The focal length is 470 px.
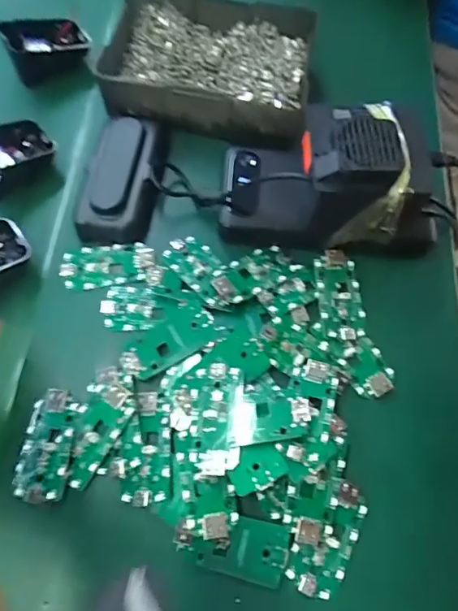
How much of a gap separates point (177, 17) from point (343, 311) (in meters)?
0.288

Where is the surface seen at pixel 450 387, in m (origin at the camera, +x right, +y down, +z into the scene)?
(0.151, 0.056, 0.324)

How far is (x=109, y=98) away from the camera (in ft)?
1.213

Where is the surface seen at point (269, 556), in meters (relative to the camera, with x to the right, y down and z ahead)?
(0.023, 0.141, 0.267)

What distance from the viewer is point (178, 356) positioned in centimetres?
30.6

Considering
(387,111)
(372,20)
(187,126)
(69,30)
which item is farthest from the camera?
(372,20)

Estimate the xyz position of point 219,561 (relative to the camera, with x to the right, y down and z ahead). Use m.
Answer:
(-0.005, 0.143, 0.265)

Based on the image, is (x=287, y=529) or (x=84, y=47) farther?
(x=84, y=47)

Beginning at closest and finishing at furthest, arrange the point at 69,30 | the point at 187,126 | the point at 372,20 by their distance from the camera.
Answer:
the point at 187,126, the point at 69,30, the point at 372,20

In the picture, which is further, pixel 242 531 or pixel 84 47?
pixel 84 47

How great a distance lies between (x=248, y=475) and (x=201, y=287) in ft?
0.415

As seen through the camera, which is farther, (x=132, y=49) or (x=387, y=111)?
(x=132, y=49)

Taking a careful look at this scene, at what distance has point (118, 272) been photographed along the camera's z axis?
0.335m

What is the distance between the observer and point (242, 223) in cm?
33.1

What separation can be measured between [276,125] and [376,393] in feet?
0.682

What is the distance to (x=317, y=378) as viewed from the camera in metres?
0.303

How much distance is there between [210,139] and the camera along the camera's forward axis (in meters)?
0.387

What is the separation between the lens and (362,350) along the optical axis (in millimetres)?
320

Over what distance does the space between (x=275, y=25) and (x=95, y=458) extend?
36.3 centimetres

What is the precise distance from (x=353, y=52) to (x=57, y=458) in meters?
0.561

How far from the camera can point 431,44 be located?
53.5 cm

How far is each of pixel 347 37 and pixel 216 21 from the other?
0.228 metres

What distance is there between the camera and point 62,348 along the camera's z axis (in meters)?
0.331
